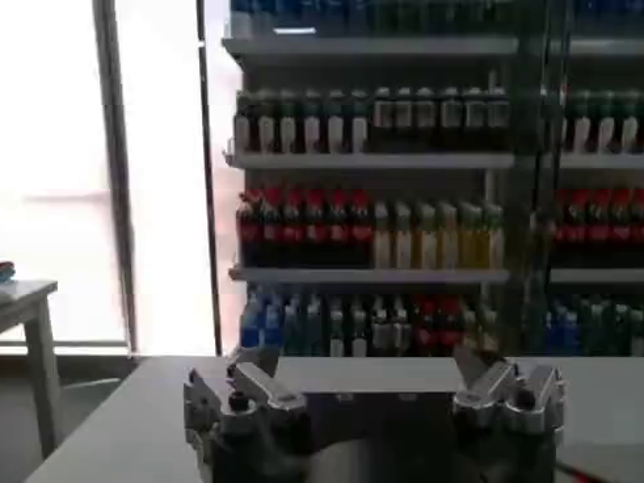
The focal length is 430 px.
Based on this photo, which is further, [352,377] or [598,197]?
[598,197]

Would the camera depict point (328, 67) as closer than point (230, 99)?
Yes

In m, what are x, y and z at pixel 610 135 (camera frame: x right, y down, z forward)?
(0.901, -0.330, 1.303)

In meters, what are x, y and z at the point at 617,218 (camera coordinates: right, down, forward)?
(0.937, -0.073, 1.321)

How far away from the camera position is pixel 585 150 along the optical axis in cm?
133.5

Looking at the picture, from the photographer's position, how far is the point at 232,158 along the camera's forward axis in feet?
4.49

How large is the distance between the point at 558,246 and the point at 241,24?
1244mm

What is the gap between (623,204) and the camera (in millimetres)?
1332

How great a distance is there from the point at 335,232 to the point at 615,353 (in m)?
1.01

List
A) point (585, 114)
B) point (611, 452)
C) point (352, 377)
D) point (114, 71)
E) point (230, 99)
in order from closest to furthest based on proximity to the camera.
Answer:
1. point (611, 452)
2. point (352, 377)
3. point (585, 114)
4. point (230, 99)
5. point (114, 71)

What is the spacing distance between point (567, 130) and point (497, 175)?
14.27 inches

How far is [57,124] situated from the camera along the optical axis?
6.696 ft

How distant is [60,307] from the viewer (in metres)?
2.23

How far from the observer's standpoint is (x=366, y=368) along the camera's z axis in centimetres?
60.1

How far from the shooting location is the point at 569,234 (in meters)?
1.33

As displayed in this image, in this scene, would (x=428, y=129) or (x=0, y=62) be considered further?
(x=0, y=62)

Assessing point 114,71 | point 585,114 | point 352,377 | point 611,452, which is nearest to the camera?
point 611,452

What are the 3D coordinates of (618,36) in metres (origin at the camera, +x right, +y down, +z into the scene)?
(0.943, -0.653, 1.328)

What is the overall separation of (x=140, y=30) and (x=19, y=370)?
181.2 cm

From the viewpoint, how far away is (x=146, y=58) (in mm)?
1945

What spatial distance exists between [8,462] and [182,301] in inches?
34.49

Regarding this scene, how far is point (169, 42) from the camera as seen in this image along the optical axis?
1924 mm

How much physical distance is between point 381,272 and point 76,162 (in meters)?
1.58
